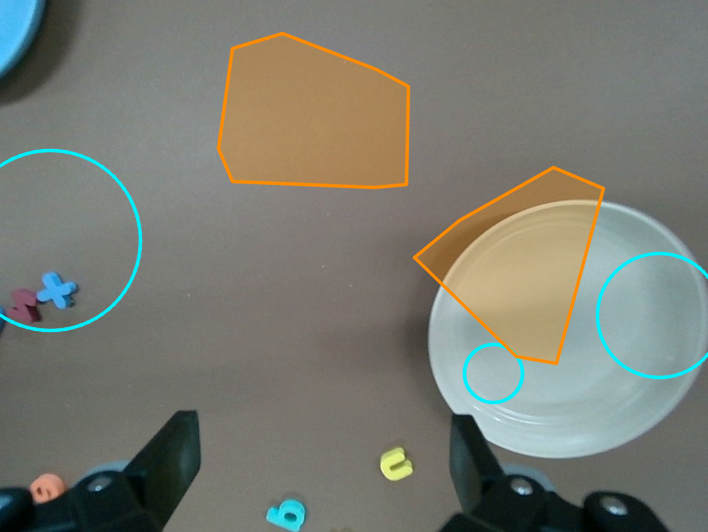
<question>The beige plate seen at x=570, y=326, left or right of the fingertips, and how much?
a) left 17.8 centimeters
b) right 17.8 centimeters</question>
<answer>b)</answer>
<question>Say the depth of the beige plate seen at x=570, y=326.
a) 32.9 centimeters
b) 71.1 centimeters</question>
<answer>a)</answer>
